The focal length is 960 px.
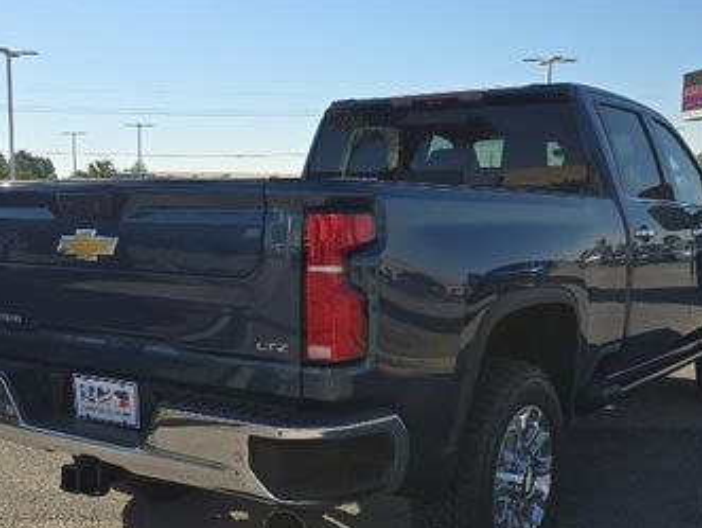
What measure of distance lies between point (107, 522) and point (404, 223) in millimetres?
2248

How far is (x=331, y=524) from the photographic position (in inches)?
170

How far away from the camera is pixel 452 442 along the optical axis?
10.6 feet

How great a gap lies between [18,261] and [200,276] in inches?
36.5

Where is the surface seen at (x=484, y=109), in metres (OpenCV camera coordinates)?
(0.67, -0.78, 4.88)

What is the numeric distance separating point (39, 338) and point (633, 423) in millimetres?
4183

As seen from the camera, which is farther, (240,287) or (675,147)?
(675,147)

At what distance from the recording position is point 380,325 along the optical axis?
2884 mm

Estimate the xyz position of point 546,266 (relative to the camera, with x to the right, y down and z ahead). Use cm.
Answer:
(75, 1, 375)

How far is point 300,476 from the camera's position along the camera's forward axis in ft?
9.12

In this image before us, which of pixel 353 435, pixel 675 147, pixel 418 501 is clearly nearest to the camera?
pixel 353 435

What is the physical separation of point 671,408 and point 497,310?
393 cm

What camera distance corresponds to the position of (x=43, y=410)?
11.4ft

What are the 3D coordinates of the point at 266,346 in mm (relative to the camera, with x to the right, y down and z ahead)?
(-258, 251, 2894)

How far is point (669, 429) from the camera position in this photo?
6148 mm

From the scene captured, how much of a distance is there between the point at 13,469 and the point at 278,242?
2.88 meters

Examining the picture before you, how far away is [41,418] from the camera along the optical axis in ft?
11.2

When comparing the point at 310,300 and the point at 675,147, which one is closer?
the point at 310,300

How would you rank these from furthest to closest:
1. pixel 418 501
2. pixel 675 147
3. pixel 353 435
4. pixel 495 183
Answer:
pixel 675 147 > pixel 495 183 > pixel 418 501 > pixel 353 435

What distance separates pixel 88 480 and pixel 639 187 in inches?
124

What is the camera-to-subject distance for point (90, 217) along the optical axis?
3.32 m

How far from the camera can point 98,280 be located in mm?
3303
